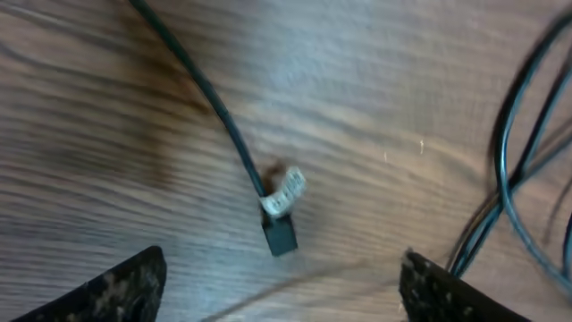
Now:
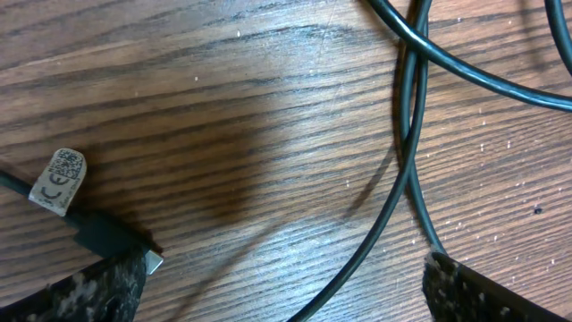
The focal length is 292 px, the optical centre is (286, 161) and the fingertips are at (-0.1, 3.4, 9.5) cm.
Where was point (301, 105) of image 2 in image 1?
[423, 200]
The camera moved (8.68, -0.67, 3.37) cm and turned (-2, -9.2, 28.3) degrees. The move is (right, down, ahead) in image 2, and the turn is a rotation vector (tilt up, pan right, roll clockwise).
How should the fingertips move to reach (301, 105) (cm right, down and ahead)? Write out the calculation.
Match in image 1: (423, 200)
Lens distortion: small
Without the rotation = (423, 200) rotated by (2, 9.2, -28.3) degrees = (484, 105)
Parallax in x = 484 - 301 = 183 px
Pixels from centre = 484 - 286 = 198 px
Depth = (focal length × move right - pixels from centre × move ahead) / parallax = (292 × 8.68 - 198 × 3.37) / 183 = (2534.56 - 667.26) / 183 = 1867.3 / 183 = 10.2 cm
Right of the camera = (x - centre x) × depth / focal length = (301 - 286) × 10.2 / 292 = 0.5 cm
Down from the camera = (y - centre y) × depth / focal length = (105 - 161) × 10.2 / 292 = -2.0 cm
From the fingertips = (right, down, depth) - fingertips = (0.5, -2.0, 10.2) - (-0.1, 3.4, 9.5) = (0.6, -5.4, 0.7) cm
Would the fingertips close on that exact spot? no
